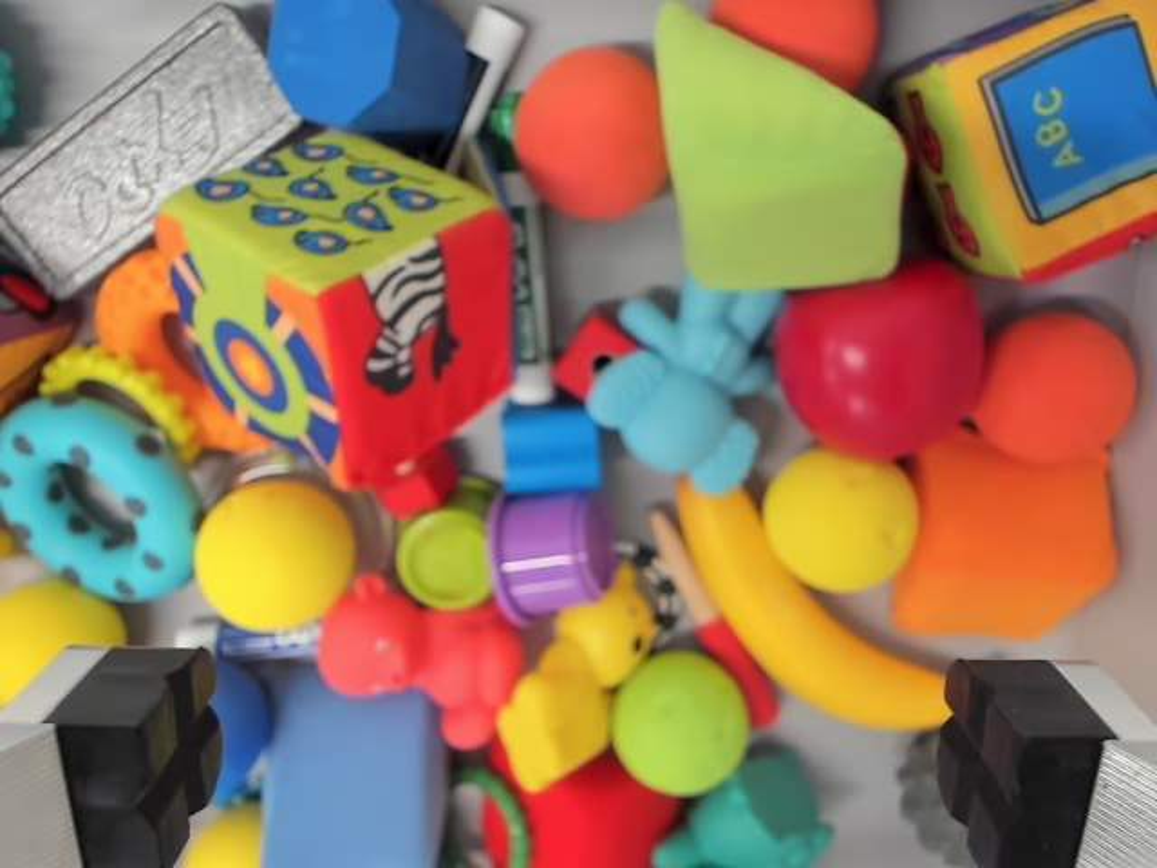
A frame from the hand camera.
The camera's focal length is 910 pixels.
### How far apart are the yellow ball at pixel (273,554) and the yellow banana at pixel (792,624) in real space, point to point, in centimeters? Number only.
21.5

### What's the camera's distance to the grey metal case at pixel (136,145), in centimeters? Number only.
34.8

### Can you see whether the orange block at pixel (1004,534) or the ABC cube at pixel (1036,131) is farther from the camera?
orange block

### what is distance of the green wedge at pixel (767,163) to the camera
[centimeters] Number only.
28.1

